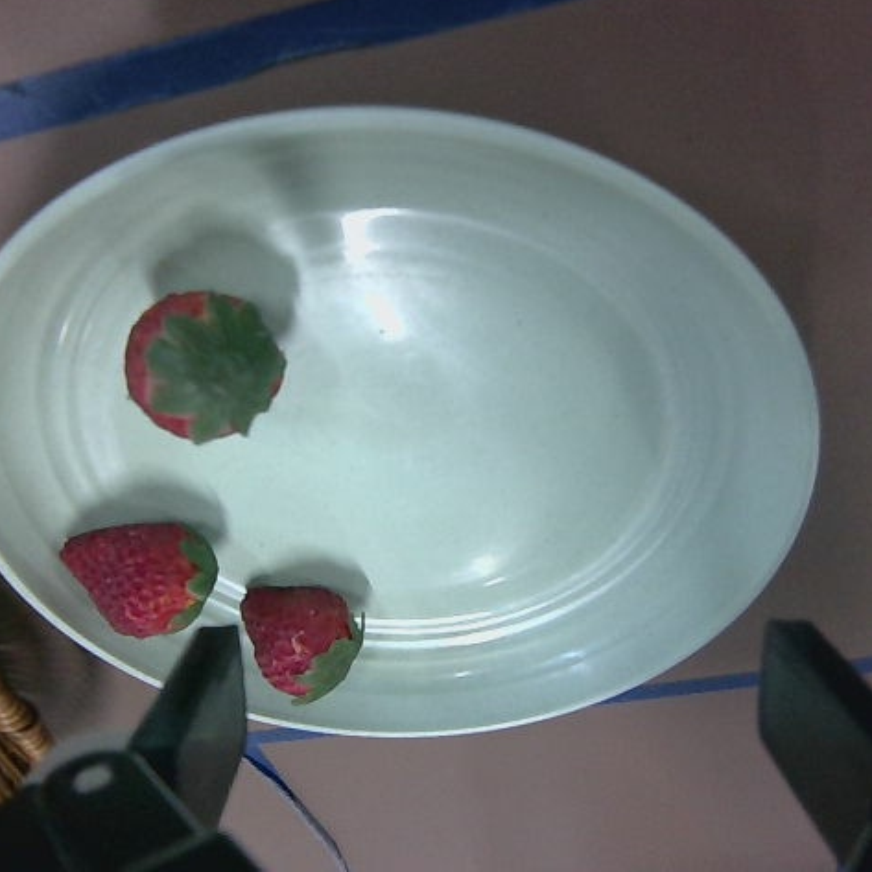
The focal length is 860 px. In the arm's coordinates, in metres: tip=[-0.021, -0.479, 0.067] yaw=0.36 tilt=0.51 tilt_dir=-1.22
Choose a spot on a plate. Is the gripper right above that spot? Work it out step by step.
Plate: pixel (537, 439)
Going straight down, the gripper lands at: (490, 414)
Offset right in the picture ≈ 0.012 m
Offset up in the picture ≈ -0.008 m
Picture right, in the arm's axes = (cos(yaw), sin(yaw)) = (cos(0.36), sin(0.36)) = (0.936, 0.352)
Picture up, in the arm's axes = (-sin(yaw), cos(yaw)) = (-0.352, 0.936)
Move = offset right × picture right + offset up × picture up = 0.012 × (0.936, 0.352) + (-0.008) × (-0.352, 0.936) = (0.014, -0.003) m
Goal = tip + move = (-0.021, -0.479) + (0.014, -0.003) = (-0.007, -0.482) m
Distance to move = √(0.014² + (-0.003)²) = 0.014 m
Lined up (within 0.02 m)? 0.014 < 0.02, so yes
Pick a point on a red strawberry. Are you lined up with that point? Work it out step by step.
Red strawberry: pixel (148, 576)
Going straight down, the gripper lands at: (490, 414)
Offset right in the picture ≈ -0.085 m
Offset up in the picture ≈ -0.034 m
Picture right, in the arm's axes = (cos(yaw), sin(yaw)) = (cos(0.36), sin(0.36)) = (0.936, 0.352)
Picture up, in the arm's axes = (-sin(yaw), cos(yaw)) = (-0.352, 0.936)
Move = offset right × picture right + offset up × picture up = -0.085 × (0.936, 0.352) + (-0.034) × (-0.352, 0.936) = (-0.068, -0.062) m
Goal = tip + move = (-0.021, -0.479) + (-0.068, -0.062) = (-0.089, -0.541) m
Distance to move = √((-0.068)² + (-0.062)²) = 0.092 m
Lined up (within 0.02 m)? 0.092 ≥ 0.02, so no
